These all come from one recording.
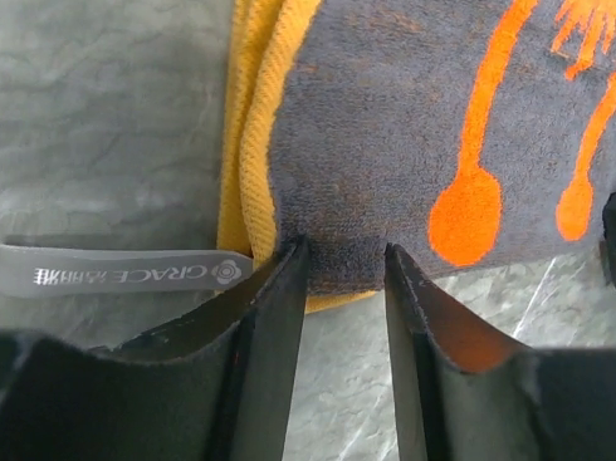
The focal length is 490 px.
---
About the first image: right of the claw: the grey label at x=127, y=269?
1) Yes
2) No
2) No
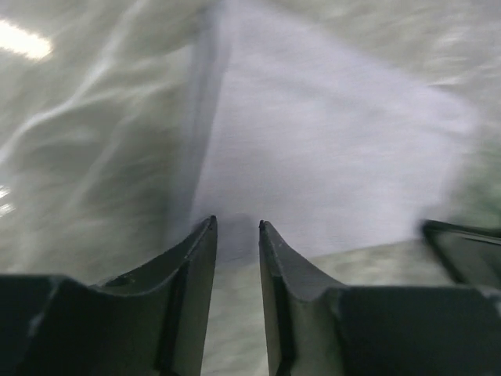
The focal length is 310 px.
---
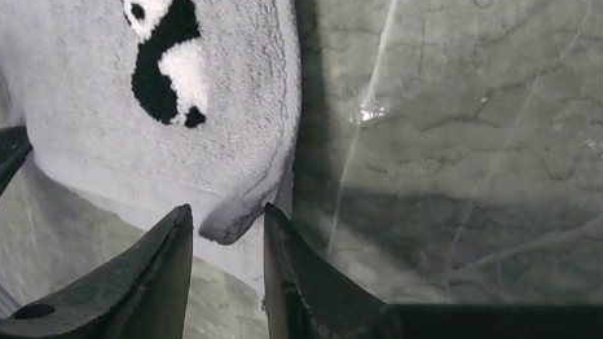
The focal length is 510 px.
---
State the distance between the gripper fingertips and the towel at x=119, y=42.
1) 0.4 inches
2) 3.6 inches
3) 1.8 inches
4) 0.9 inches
2) 3.6 inches
